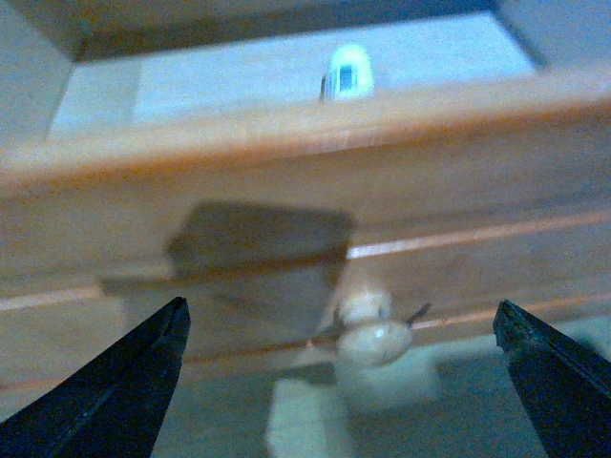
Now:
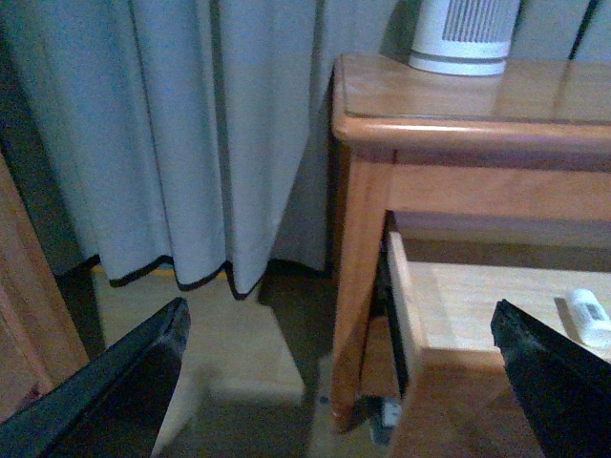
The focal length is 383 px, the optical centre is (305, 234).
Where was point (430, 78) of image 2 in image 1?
out of view
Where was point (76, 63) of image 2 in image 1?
out of view
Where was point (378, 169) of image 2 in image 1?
out of view
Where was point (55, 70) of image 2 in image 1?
out of view
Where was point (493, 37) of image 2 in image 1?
out of view
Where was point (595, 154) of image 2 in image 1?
out of view
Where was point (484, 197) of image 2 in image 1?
out of view
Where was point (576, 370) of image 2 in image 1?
on the gripper
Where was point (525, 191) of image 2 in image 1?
out of view
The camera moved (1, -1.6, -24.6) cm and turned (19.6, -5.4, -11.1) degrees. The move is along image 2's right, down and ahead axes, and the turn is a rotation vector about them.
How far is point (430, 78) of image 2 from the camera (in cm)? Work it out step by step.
Match in image 1: out of view, so can't triangulate
Estimated depth ≈ 47.2 cm
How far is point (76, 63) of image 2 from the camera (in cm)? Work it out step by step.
Match in image 1: out of view, so can't triangulate
Estimated depth ≈ 58.8 cm
